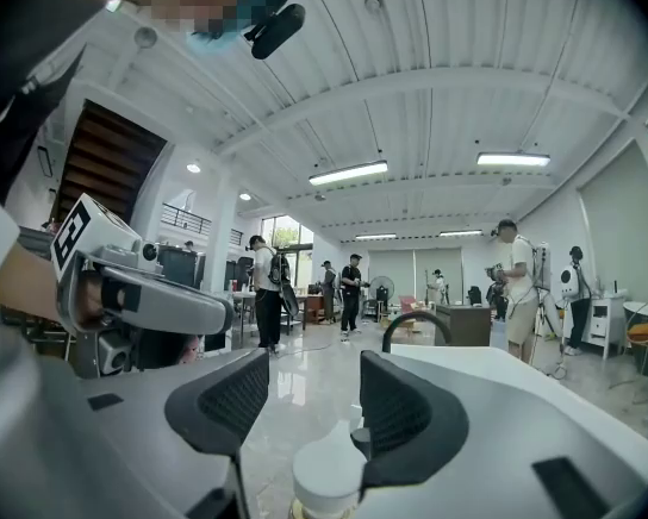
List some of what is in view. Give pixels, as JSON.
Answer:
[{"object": "white cap", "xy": [326, 476]}]

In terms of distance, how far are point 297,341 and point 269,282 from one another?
1380 mm

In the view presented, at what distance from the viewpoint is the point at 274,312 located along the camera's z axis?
7.616ft

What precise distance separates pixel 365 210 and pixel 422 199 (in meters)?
1.32

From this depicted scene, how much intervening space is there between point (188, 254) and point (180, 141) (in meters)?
1.53

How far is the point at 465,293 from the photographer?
4.46 meters

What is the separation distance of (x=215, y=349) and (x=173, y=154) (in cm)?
258.4

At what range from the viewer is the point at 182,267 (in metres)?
2.01

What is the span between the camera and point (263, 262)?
2.26 m

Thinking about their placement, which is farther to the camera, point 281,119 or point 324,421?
point 281,119

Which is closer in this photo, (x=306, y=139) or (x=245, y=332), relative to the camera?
(x=306, y=139)

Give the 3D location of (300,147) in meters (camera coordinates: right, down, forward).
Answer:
(-0.323, -1.644, 2.374)

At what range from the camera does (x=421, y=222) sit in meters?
4.43

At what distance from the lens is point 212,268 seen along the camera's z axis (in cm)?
218.3

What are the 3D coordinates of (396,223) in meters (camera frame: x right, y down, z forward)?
(1.940, -0.983, 4.650)

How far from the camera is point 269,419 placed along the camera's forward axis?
0.98m

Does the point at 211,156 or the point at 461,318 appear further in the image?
the point at 211,156

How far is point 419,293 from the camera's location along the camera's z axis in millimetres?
4878
